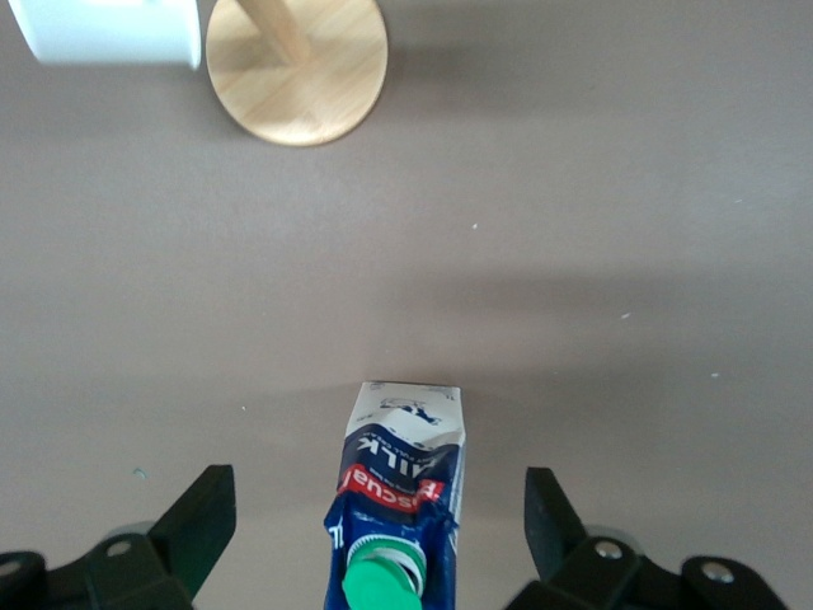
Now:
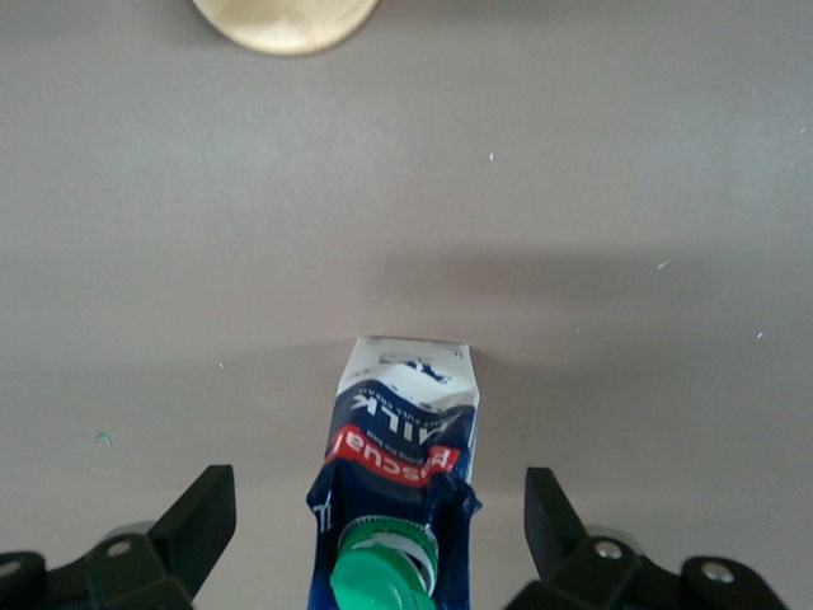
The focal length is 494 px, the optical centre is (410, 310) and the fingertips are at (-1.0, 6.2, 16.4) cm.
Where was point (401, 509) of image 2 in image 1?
[396, 530]
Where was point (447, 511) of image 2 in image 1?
[432, 531]
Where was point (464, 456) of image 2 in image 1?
[447, 488]
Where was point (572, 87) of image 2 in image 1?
[542, 166]
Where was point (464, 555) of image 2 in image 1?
[446, 567]
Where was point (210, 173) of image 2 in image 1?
[234, 243]
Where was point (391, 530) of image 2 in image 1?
[389, 546]
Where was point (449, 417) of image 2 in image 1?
[437, 454]
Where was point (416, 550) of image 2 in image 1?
[408, 562]
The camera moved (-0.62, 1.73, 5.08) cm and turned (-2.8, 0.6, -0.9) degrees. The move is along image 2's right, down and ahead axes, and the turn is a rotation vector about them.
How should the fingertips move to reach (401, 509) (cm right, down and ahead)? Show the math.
Match in image 1: (396, 530)
Lens distortion: small
Corrected for the turn = (396, 530) rotated by (2.8, -0.6, 0.9) degrees = (388, 501)
Parallax in x = 388 - 401 = -13 px
Pixels from centre = 388 - 410 = -22 px
Depth = (focal length * move right - pixels from centre * move ahead) / parallax = (494 * (-0.62) - (-22) * 5.08) / (-13) = (-306.28 - (-111.76)) / (-13) = -194.52 / (-13) = 15.0 cm
Right of the camera = (x - centre x) * depth / focal length = (401 - 410) * 15.0 / 494 = -0.3 cm
Down from the camera = (y - centre y) * depth / focal length = (509 - 310) * 15.0 / 494 = 6.0 cm
Offset = (right, down, depth) - fingertips = (-0.3, 6.0, 15.0) - (-1.0, 6.2, 16.4) = (0.7, -0.2, -1.4) cm
Between the fingers? yes
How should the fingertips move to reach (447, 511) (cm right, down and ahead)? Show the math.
Match in image 1: (432, 531)
Lens distortion: small
Corrected for the turn = (432, 531) rotated by (2.8, -0.6, 0.9) degrees = (423, 503)
Parallax in x = 423 - 447 = -24 px
Pixels from centre = 423 - 410 = 13 px
Depth = (focal length * move right - pixels from centre * move ahead) / parallax = (494 * (-0.62) - 13 * 5.08) / (-24) = (-306.28 - 66.04) / (-24) = -372.32 / (-24) = 15.5 cm
Right of the camera = (x - centre x) * depth / focal length = (447 - 410) * 15.5 / 494 = 1.2 cm
Down from the camera = (y - centre y) * depth / focal length = (511 - 310) * 15.5 / 494 = 6.3 cm
Offset = (right, down, depth) - fingertips = (1.2, 6.3, 15.5) - (-1.0, 6.2, 16.4) = (2.2, 0.1, -0.9) cm
Between the fingers? maybe
